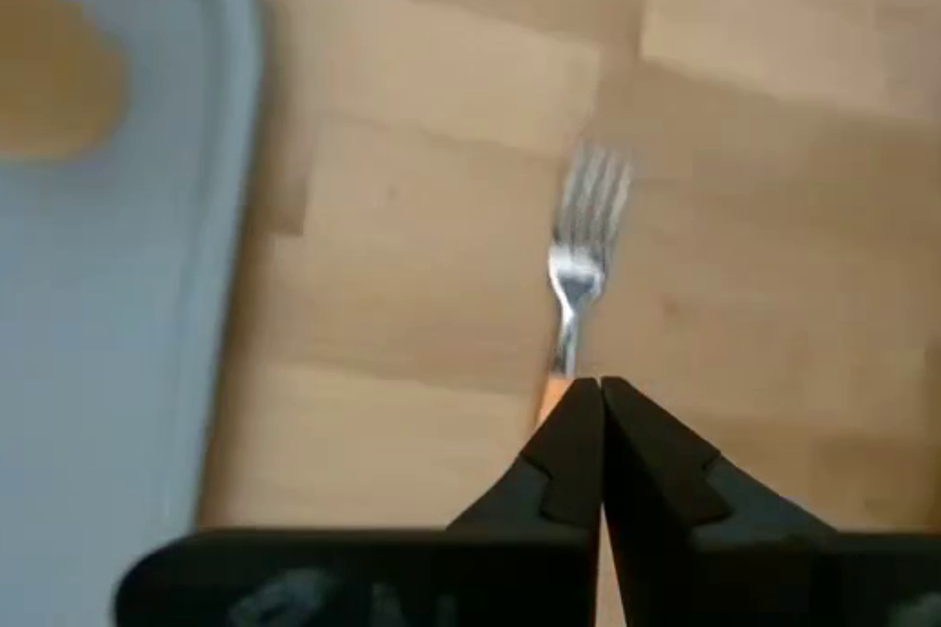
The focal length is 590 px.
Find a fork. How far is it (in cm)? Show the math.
Position in the image: (596, 184)
Endpoints: (551, 280), (602, 293)
Span in pixels = sqrt((602 - 551)^2 + (293 - 280)^2) = 53 px
Real span: about 2.1 cm
Distance from the camera = focal length * real span / span in pixels = 590 * 2.1 / 53 = 23.4 cm
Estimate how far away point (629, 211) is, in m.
0.24
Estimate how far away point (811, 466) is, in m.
0.26
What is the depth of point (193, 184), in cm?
20.4
